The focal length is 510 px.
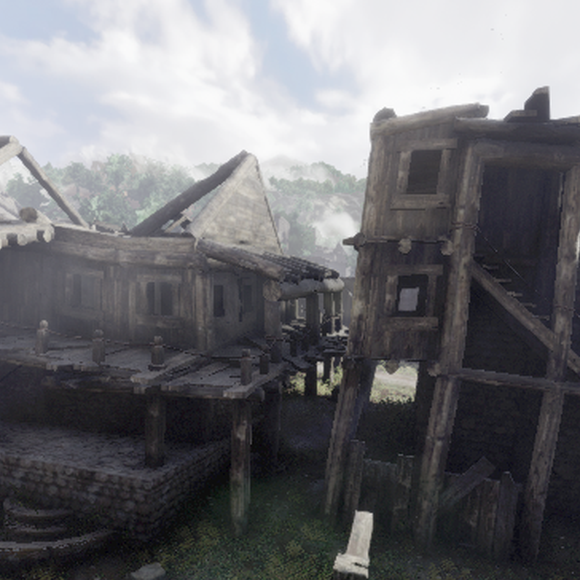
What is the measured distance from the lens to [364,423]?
1741cm

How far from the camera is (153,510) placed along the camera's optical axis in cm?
1096

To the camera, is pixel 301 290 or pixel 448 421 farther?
pixel 301 290

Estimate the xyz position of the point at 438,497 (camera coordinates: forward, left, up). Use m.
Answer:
(11.11, -3.47, -4.84)

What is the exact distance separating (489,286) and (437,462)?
165 inches

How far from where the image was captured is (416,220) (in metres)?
11.9

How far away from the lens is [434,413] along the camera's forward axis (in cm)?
1128

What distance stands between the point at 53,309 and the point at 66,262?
1.43 m

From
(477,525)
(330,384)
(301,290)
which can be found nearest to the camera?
(477,525)

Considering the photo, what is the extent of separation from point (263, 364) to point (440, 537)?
233 inches

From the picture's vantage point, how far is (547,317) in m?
10.8

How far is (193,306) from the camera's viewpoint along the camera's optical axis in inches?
558

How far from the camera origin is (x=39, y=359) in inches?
499

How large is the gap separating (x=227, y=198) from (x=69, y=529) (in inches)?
390

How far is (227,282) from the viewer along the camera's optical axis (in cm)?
1590

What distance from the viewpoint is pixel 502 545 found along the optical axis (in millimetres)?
10701

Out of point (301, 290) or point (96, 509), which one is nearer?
point (96, 509)

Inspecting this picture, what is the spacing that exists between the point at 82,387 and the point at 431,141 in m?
9.93

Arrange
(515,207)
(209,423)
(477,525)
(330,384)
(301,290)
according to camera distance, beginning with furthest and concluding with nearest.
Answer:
1. (330,384)
2. (301,290)
3. (209,423)
4. (515,207)
5. (477,525)

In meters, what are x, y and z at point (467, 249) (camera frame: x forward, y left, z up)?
(11.38, -4.02, 0.87)

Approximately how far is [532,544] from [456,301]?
575cm

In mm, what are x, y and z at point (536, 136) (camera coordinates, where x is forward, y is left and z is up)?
(11110, -5341, 3260)

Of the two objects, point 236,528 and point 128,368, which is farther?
point 128,368
